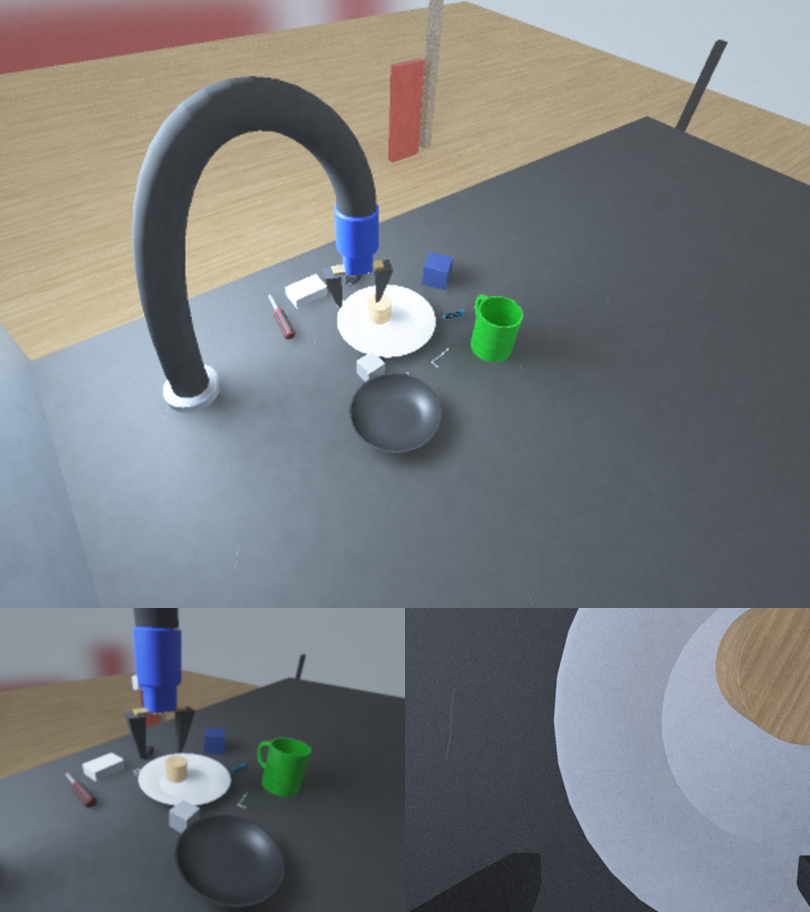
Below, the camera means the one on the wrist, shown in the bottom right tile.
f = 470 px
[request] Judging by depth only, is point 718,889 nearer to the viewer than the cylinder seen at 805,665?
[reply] No
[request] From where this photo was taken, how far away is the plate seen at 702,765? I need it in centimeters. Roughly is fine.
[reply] The depth of the plate seen at 702,765 is 20 centimeters.
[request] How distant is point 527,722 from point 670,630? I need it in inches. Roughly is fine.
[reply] As the crow flies, point 670,630 to point 527,722 is 3 inches.
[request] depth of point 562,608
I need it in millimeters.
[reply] Along the camera's viewing axis, point 562,608 is 190 millimeters out.
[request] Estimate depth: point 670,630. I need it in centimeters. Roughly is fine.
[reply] The distance between the lens and point 670,630 is 18 centimeters.
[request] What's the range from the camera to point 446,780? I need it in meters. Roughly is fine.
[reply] The estimated depth of point 446,780 from the camera is 0.21 meters.
